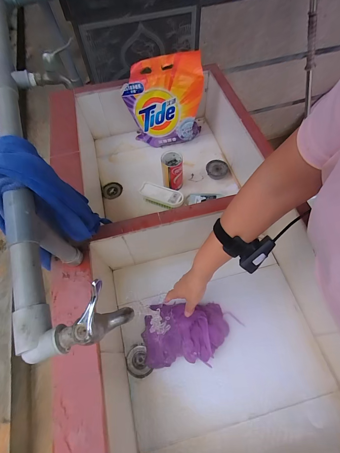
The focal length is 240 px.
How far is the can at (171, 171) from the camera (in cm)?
75.8
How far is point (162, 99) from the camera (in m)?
0.75
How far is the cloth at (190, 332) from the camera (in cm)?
55.9
